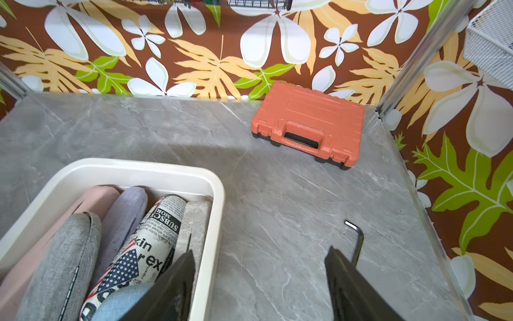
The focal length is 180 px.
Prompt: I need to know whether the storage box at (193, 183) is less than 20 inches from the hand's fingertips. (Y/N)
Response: Y

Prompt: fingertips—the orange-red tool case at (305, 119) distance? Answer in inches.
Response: Around 16.3 inches to the orange-red tool case.

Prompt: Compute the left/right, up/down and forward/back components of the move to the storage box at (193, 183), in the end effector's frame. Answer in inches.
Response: The gripper should go 3.7 inches to the left, 2.4 inches down and 6.4 inches forward.

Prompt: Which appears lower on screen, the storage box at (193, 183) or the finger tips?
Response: The finger tips are lower in the 2D image.

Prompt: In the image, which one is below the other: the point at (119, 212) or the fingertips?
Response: In the image, the fingertips are below the point at (119, 212).

